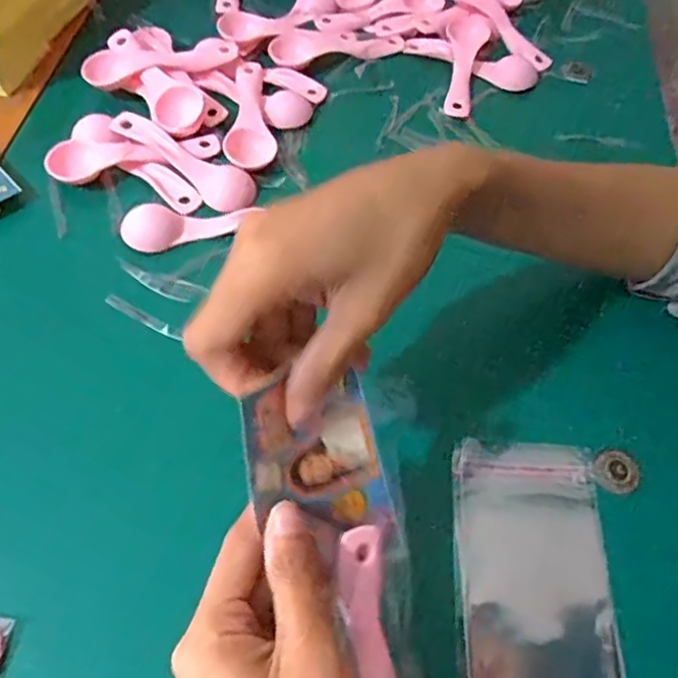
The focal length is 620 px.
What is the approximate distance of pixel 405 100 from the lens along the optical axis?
463 millimetres

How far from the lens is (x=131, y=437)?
0.350m

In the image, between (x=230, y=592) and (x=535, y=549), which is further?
(x=535, y=549)

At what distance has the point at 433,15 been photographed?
505 mm

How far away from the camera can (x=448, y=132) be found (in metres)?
0.460

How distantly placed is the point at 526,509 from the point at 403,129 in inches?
11.00

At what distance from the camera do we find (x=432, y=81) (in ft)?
1.570

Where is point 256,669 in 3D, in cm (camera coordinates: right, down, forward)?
(-2.7, 10.9, 20.9)

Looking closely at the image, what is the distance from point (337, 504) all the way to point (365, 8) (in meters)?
0.433

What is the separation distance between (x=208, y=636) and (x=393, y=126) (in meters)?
0.360

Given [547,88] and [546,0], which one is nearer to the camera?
[547,88]

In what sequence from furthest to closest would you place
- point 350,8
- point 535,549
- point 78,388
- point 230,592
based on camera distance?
1. point 350,8
2. point 78,388
3. point 535,549
4. point 230,592

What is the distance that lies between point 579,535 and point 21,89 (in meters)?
0.479

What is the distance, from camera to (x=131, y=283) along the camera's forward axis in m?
0.383

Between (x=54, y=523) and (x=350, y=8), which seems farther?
(x=350, y=8)

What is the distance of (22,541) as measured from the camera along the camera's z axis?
0.318m

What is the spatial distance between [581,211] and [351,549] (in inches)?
7.73

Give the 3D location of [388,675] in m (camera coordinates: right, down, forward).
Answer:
(0.020, 0.138, 0.258)

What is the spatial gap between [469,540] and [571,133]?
341 mm

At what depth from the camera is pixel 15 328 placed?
1.205 ft

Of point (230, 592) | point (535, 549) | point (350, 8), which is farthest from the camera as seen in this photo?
point (350, 8)

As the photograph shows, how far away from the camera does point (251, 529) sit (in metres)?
0.233

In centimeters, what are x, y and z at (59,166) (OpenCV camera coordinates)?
(-18.6, -11.5, 41.2)
